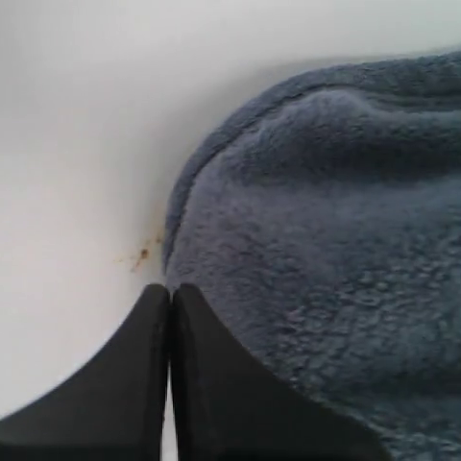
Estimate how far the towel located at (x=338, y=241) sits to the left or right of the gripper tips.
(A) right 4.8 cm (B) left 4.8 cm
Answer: (A)
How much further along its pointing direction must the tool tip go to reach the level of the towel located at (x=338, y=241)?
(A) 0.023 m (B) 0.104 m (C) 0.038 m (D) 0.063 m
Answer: (A)
